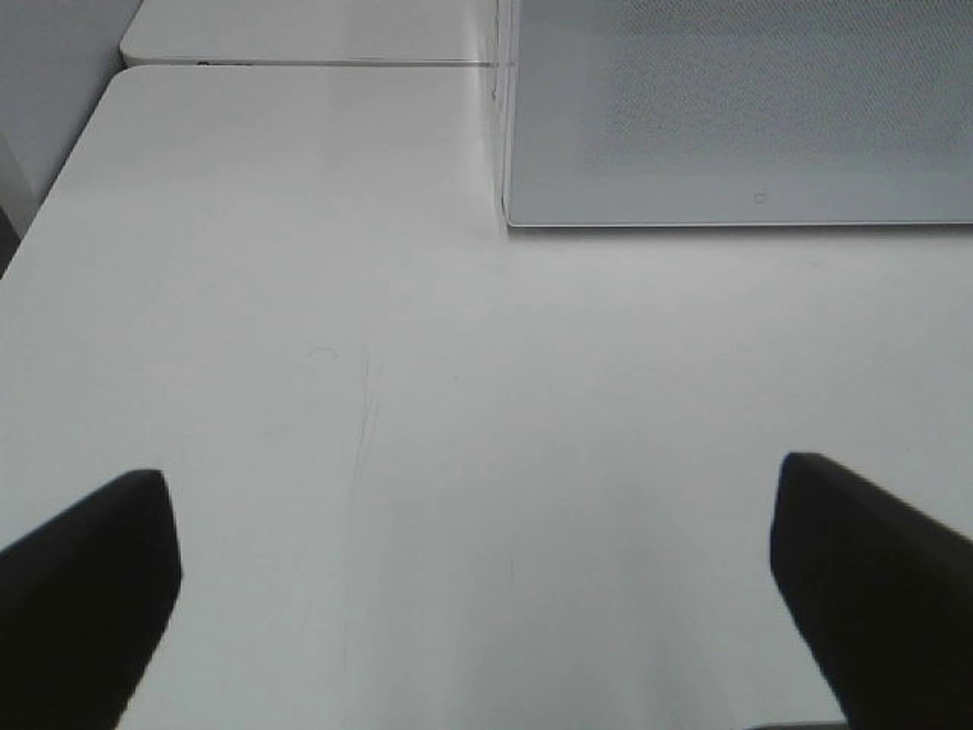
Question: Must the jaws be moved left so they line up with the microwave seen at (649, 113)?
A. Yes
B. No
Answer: B

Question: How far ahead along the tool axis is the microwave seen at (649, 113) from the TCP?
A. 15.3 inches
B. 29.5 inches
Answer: A

